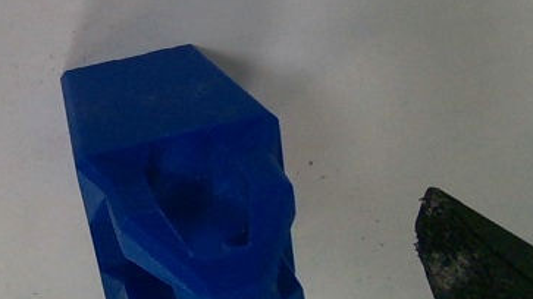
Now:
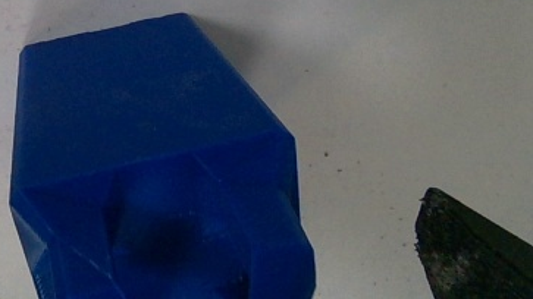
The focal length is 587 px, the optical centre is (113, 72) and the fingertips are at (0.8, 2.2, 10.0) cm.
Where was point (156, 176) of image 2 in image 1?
[180, 148]
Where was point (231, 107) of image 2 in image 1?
[233, 101]
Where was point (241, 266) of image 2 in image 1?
[242, 206]
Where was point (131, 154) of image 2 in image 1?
[162, 132]
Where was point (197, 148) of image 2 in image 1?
[210, 126]
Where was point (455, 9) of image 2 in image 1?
[410, 40]
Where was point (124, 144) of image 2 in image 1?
[156, 127]
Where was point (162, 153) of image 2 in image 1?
[184, 130]
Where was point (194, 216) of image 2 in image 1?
[208, 178]
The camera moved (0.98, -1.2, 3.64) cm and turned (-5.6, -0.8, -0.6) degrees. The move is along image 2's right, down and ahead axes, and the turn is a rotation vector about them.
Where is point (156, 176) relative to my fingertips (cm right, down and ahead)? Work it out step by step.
Match in image 1: (180, 148)
Lens distortion: small
With the camera's turn undone = (180, 148) rotated by (5.6, 0.8, 0.6) degrees = (187, 91)
Shift in y = 91 - 176 = -85 px
Pixels from centre = 91 - 72 = 19 px
Depth = (focal length * move down - pixels from centre * move ahead) / shift = (587 * (-1.2) - 19 * 3.64) / (-85) = (-704.4 - 69.16) / (-85) = -773.56 / (-85) = 9.1 cm
Right of the camera = (x - centre x) * depth / focal length = (156 - 113) * 9.1 / 587 = 0.7 cm
Down from the camera = (y - centre y) * depth / focal length = (176 - 72) * 9.1 / 587 = 1.6 cm
From the fingertips = (right, down, depth) - fingertips = (0.7, 1.6, 9.1) - (0.8, 2.2, 10.0) = (-0.1, -0.6, -0.9) cm
Between the fingers? maybe
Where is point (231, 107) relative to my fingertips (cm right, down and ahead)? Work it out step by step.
Match in image 1: (233, 101)
Lens distortion: small
With the camera's turn undone = (233, 101) rotated by (5.6, 0.8, 0.6) degrees = (242, 45)
Shift in y = 45 - 107 = -62 px
Pixels from centre = 45 - 72 = -27 px
Depth = (focal length * move down - pixels from centre * move ahead) / shift = (587 * (-1.2) - (-27) * 3.64) / (-62) = (-704.4 - (-98.28)) / (-62) = -606.12 / (-62) = 9.8 cm
Right of the camera = (x - centre x) * depth / focal length = (231 - 113) * 9.8 / 587 = 2.0 cm
Down from the camera = (y - centre y) * depth / focal length = (107 - 72) * 9.8 / 587 = 0.6 cm
From the fingertips = (right, down, depth) - fingertips = (2.0, 0.6, 9.8) - (0.8, 2.2, 10.0) = (1.2, -1.6, -0.2) cm
Between the fingers? maybe
